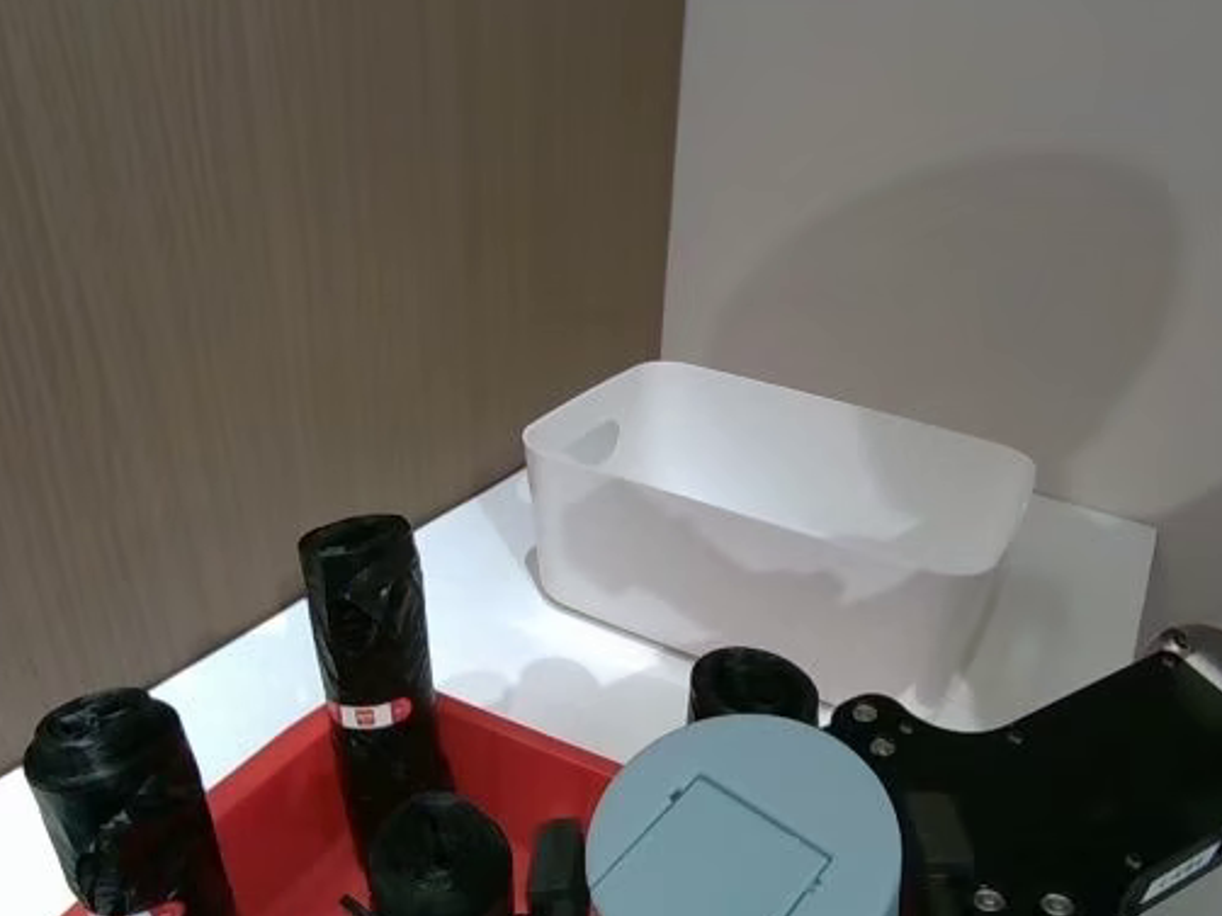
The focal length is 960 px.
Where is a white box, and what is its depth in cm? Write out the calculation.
Location: (764, 543)
Edges: (530, 470), (990, 593)
Size in the image = sqrt((990 - 530)^2 + (593 - 470)^2) = 476 px
Physical size: about 27.5 cm
Depth = focal length * physical size / size in the image = 960 * 27.5 / 476 = 55.5 cm
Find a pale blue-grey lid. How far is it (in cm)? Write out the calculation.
Location: (742, 839)
Edges: (589, 879), (900, 879)
Size in the image = 900 - 589 = 311 px
Physical size: about 5.2 cm
Depth = focal length * physical size / size in the image = 960 * 5.2 / 311 = 16.1 cm
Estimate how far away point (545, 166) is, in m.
0.715
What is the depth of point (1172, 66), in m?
0.690
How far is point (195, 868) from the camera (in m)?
0.314
